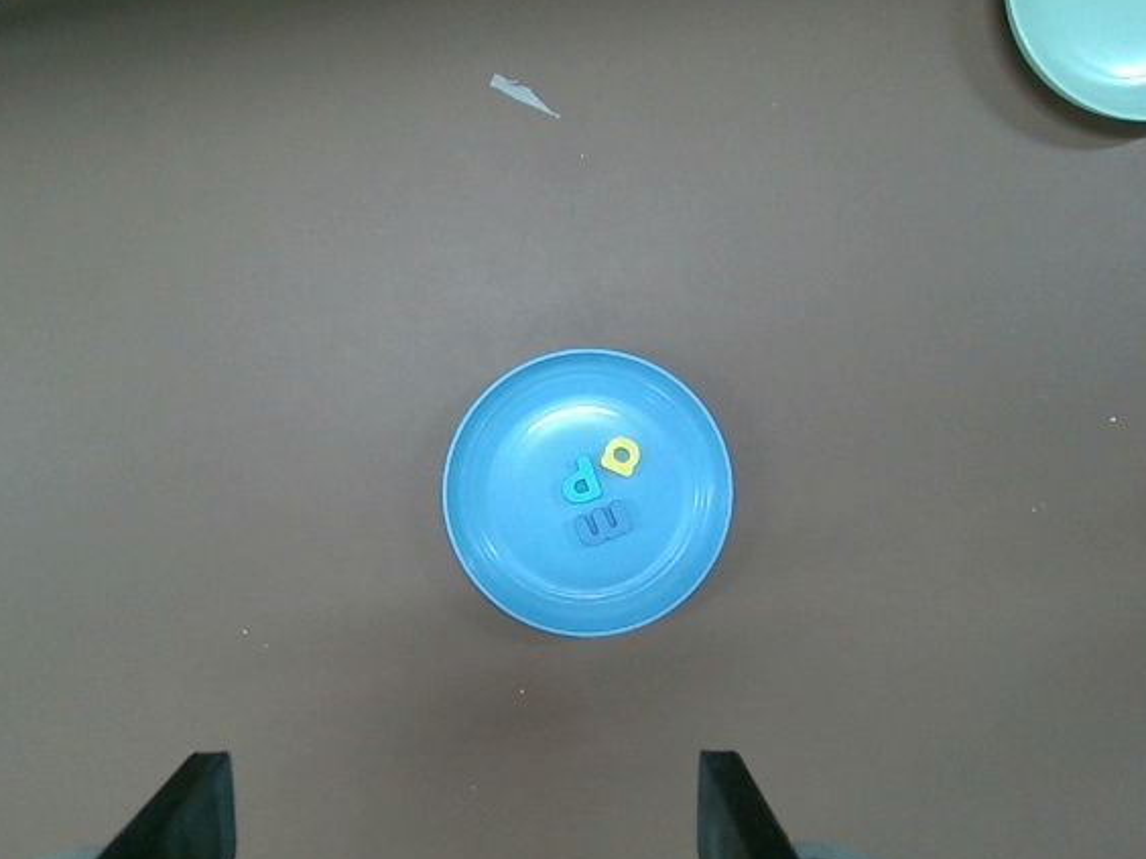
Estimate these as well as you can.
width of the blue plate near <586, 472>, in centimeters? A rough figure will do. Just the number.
20

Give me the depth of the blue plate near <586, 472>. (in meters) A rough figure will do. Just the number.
0.55

